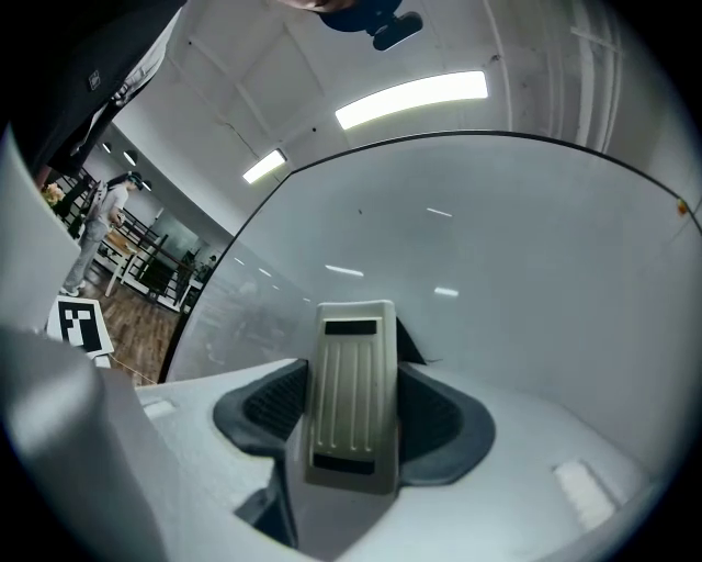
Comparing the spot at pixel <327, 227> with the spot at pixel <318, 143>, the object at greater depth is the spot at pixel <318, 143>.
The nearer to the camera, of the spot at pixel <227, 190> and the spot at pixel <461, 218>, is the spot at pixel <461, 218>.
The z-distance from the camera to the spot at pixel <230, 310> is 25.6cm.
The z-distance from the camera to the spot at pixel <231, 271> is 33.7cm.
